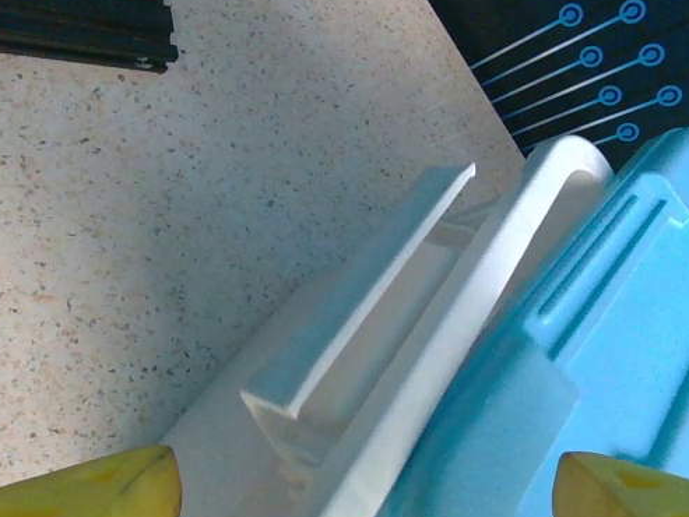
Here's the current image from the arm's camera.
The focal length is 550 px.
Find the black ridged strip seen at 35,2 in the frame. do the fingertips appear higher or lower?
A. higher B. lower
B
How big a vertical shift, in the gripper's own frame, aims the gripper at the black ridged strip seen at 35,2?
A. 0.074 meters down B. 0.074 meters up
B
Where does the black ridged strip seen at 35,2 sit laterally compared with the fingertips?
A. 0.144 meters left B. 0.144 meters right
A
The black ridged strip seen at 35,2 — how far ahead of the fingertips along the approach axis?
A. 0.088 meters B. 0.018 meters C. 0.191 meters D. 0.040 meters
C
